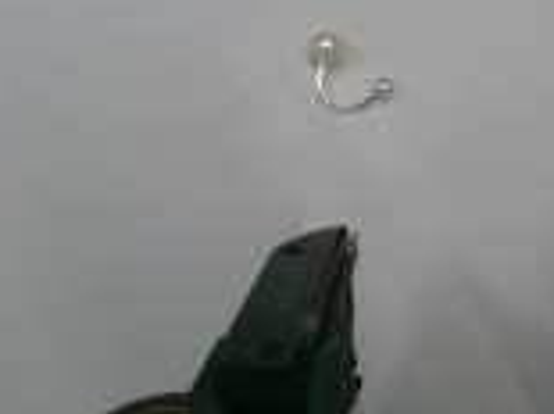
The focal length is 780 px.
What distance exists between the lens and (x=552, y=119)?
0.123 m

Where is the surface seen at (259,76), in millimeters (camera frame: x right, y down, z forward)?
(-2, -23, 139)

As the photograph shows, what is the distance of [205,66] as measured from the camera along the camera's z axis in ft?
0.468

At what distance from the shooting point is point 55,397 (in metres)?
0.132

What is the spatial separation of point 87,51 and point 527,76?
0.078 m

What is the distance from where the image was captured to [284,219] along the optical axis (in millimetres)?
131

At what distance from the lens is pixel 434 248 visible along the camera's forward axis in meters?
0.123

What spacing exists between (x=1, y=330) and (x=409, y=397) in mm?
68

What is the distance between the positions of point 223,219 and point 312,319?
0.059 meters

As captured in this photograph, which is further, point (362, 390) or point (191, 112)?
point (191, 112)

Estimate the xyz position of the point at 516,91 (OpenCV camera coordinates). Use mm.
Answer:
(40, -20, 126)

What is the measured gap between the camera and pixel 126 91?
0.145 metres

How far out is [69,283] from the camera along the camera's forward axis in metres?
0.137

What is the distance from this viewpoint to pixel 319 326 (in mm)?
77

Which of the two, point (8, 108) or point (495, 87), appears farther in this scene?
point (8, 108)

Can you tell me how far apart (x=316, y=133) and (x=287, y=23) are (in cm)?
2.2

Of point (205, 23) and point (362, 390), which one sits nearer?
point (362, 390)

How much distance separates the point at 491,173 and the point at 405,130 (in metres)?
0.016

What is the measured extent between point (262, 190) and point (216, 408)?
0.067 metres

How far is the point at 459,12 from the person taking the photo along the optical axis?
13.3cm

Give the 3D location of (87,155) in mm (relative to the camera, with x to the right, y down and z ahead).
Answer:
(-31, -9, 143)
